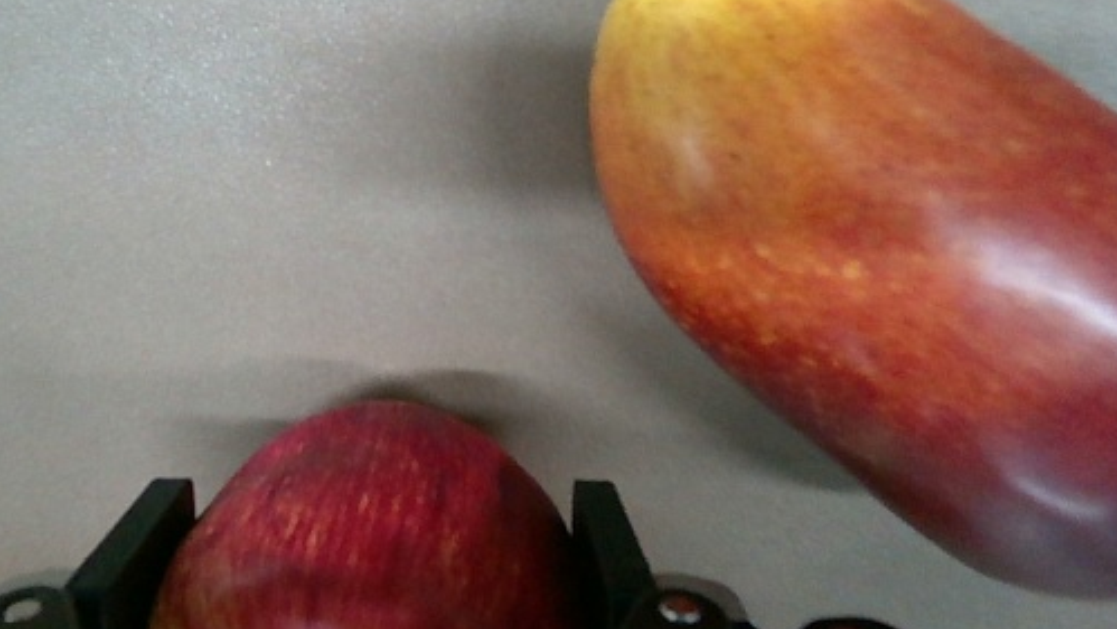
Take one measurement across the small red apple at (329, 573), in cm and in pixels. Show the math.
Actual size ~ 6.1 cm
Endpoints: (166, 573), (576, 573)
Apparent size = 576 - 166 = 410 px
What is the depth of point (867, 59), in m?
0.11
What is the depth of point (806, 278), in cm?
11.4
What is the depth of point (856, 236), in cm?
11.1
